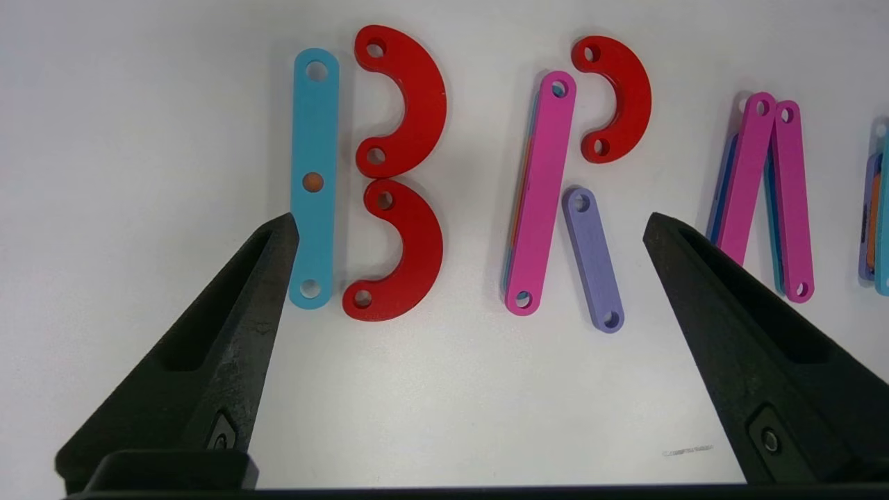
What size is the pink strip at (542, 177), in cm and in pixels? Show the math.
Actual size ≈ 13.1 cm
Opposite edges: (520, 314), (561, 71)
Size in pixels = √((561 - 520)² + (314 - 71)²) = 246 px
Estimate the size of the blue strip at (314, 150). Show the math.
Actual size ≈ 12.0 cm
Opposite edges: (310, 308), (317, 49)
Size in pixels = √((317 - 310)² + (308 - 49)²) = 259 px
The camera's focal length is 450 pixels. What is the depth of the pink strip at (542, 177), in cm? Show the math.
Distance from the camera = focal length · actual size / size in pixels = 450 · 13.1 / 246 = 24.0 cm
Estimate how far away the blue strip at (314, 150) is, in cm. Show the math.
Distance from the camera = focal length · actual size / size in pixels = 450 · 12.0 / 259 = 20.8 cm
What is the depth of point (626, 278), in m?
0.27
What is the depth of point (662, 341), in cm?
27.9
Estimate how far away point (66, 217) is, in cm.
19.6
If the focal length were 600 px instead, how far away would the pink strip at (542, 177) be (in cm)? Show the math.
Distance from the camera = focal length · actual size / size in pixels = 600 · 13.1 / 246 = 32.0 cm
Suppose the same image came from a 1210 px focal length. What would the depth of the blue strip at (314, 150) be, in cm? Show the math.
Distance from the camera = focal length · actual size / size in pixels = 1210 · 12.0 / 259 = 56.1 cm
